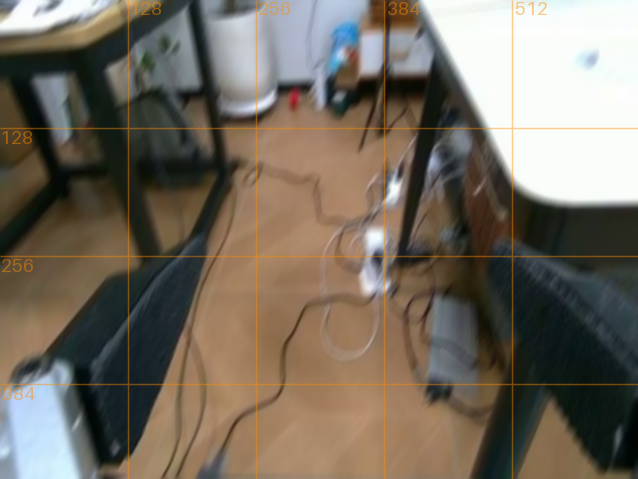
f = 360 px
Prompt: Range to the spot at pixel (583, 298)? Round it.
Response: about 0.09 metres

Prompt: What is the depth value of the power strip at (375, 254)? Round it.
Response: about 1.20 metres

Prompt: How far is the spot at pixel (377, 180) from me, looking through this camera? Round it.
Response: about 1.73 metres

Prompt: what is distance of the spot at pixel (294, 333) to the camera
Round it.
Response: about 1.18 metres

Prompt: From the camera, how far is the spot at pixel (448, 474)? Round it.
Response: about 0.87 metres

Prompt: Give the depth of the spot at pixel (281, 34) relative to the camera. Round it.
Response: about 2.42 metres

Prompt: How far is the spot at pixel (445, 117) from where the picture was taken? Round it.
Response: about 1.83 metres

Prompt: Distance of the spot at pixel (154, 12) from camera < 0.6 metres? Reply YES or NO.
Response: NO

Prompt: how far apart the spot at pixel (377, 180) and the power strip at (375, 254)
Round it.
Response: about 0.59 metres

